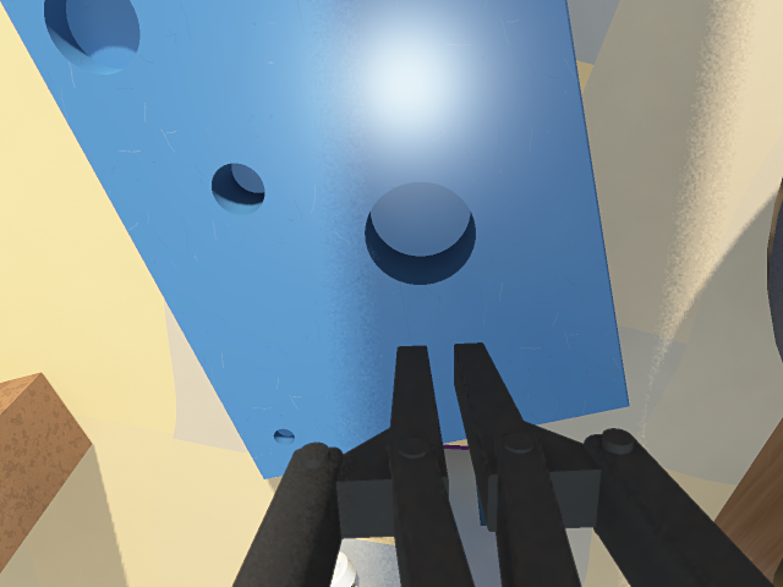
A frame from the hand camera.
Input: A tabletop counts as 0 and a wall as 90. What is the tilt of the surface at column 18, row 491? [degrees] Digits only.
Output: 90
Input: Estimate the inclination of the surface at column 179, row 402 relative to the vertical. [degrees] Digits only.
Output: 90
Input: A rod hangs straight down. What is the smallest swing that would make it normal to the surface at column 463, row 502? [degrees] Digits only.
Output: 90
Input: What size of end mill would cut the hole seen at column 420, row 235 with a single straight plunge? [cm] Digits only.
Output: 3
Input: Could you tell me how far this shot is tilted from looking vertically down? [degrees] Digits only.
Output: 28
